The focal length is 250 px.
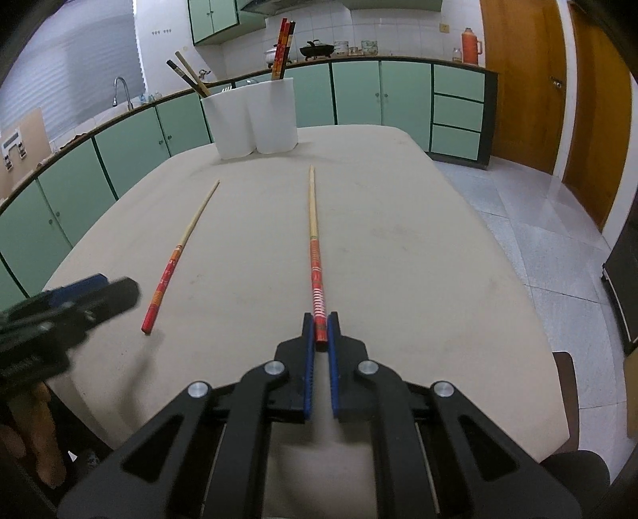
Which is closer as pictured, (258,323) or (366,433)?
(366,433)

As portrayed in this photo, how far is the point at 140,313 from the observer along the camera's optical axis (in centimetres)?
14.4

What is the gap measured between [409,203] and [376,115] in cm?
166.6

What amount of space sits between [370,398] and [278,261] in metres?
0.119

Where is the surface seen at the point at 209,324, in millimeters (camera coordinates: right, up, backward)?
(-67, -38, -135)

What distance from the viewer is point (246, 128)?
345 mm

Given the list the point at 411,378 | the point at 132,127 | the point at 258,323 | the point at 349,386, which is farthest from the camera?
the point at 132,127

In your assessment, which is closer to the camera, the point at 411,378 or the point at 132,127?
the point at 411,378

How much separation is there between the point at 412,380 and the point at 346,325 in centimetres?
4.5

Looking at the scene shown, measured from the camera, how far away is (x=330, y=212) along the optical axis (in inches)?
8.24

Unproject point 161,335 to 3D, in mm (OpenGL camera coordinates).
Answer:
(-103, -48, -129)

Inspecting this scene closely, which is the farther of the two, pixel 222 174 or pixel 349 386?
pixel 222 174

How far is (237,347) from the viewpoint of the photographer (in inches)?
4.81

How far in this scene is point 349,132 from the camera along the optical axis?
0.421 m

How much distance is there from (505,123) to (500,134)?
4.95 inches

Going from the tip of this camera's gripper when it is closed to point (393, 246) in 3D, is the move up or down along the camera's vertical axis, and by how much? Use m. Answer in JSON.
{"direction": "up", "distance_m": 0.048}

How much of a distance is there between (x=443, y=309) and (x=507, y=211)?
4.411ft

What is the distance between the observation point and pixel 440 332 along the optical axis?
11.6cm

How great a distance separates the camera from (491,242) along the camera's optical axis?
162 mm

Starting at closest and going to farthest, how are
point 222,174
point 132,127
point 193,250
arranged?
point 193,250 → point 222,174 → point 132,127

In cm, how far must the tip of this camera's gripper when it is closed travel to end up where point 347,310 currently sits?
1.7

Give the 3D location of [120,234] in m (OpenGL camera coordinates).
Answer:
(-0.265, 0.036, -0.242)

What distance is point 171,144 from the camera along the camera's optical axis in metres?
1.324

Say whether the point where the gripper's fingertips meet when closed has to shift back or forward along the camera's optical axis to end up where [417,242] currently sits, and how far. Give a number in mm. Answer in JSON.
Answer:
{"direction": "forward", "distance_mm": 42}

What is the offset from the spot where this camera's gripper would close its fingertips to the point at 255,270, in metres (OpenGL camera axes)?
(-0.046, 0.030, -0.036)

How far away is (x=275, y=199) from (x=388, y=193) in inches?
4.44

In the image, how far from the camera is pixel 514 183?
4.177 feet
